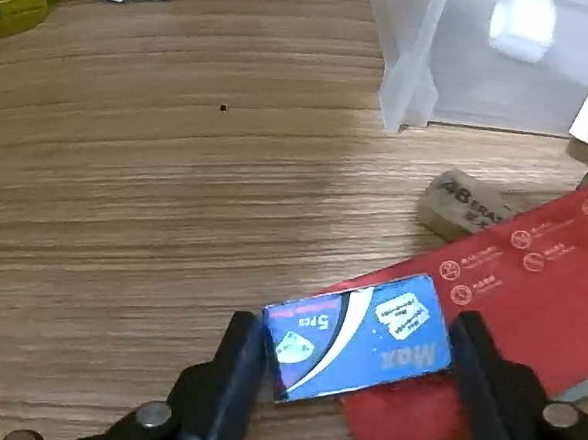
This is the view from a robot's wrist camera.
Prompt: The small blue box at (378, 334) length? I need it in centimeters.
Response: 4.4 cm

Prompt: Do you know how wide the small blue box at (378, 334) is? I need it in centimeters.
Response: 2.5 cm

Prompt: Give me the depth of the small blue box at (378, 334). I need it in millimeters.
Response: 115 mm

